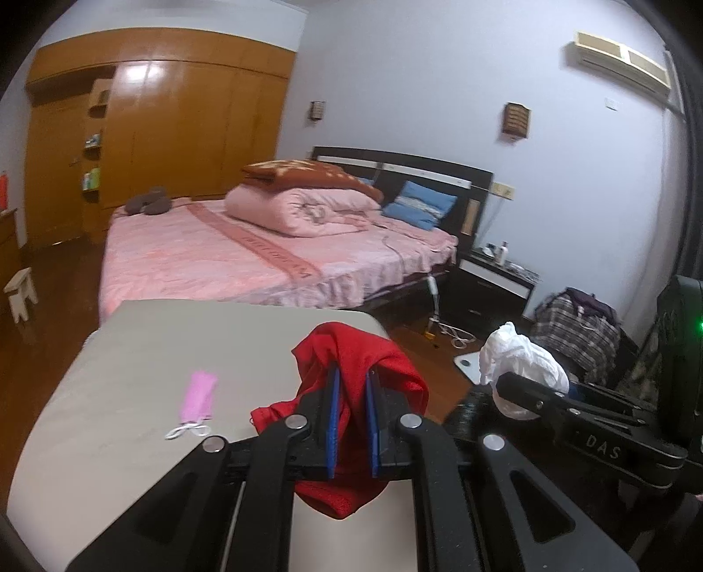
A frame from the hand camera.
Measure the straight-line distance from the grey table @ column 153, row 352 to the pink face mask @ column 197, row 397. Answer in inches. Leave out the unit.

5.7

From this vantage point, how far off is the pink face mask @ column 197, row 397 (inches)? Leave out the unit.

11.0

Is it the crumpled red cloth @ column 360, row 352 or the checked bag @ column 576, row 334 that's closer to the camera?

crumpled red cloth

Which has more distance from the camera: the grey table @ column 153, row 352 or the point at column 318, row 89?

point at column 318, row 89

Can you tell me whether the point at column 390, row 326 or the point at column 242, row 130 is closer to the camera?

point at column 390, row 326

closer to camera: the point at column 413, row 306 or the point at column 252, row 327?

point at column 252, row 327

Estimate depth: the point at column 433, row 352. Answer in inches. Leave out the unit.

53.6

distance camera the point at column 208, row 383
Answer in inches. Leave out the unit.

12.1

